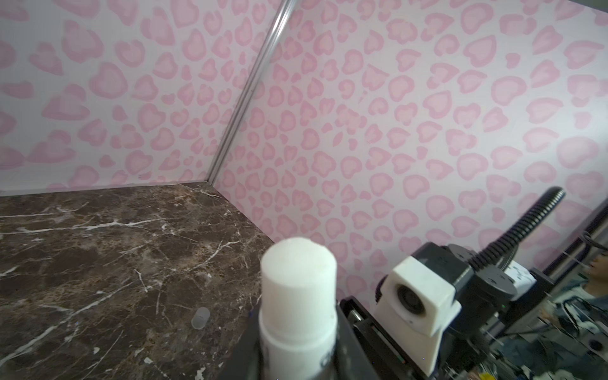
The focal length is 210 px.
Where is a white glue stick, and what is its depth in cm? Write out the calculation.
Location: (298, 318)
Edges: (261, 308), (335, 308)
Apparent span = 335 - 261 = 74 px
Real span: about 2.1 cm
Distance from the camera = focal length * real span / apparent span = 210 * 2.1 / 74 = 6.0 cm
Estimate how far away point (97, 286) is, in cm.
35.9
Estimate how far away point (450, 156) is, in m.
0.611
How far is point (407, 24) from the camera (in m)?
0.626
